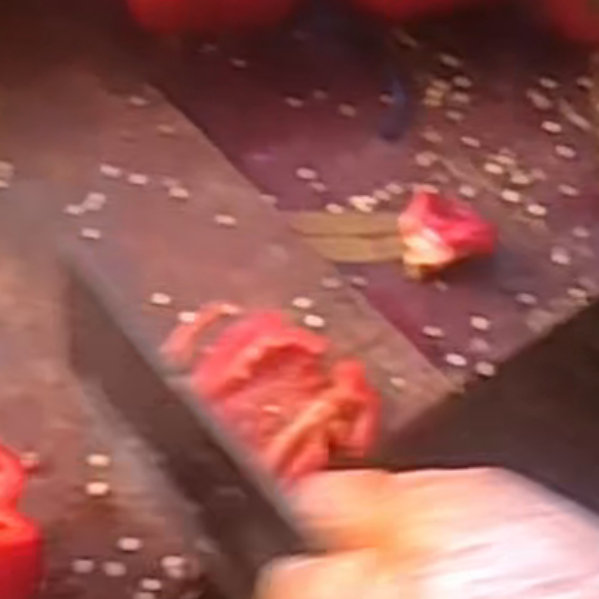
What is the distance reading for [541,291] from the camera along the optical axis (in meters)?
0.507

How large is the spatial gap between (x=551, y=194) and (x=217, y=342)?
15.3cm

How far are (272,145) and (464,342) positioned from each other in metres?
0.121

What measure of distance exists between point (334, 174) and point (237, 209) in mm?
47

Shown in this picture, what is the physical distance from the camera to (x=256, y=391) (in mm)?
465

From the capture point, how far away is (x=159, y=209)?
20.43 inches

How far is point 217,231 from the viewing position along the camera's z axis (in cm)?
51.3

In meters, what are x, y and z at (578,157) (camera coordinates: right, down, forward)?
(0.115, -0.058, 0.541)

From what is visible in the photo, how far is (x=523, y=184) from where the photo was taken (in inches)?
21.04

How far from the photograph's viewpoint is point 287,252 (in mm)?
506

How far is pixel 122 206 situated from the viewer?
52.1 centimetres

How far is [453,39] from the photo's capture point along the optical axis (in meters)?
0.583

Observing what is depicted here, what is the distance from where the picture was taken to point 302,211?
53.2 centimetres

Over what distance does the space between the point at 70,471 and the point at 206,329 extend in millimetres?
67

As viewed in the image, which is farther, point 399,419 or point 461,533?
point 399,419

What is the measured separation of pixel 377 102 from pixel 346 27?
51 mm

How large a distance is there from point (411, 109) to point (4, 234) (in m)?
0.172

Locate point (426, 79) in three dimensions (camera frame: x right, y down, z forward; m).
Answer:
(0.054, -0.095, 0.569)

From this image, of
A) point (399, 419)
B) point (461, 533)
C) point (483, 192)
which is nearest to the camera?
point (461, 533)

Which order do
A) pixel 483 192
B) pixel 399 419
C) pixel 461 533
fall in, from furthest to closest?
pixel 483 192
pixel 399 419
pixel 461 533

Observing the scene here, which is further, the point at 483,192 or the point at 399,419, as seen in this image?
the point at 483,192

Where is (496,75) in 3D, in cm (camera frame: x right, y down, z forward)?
(8.5, -9.7, 56.8)
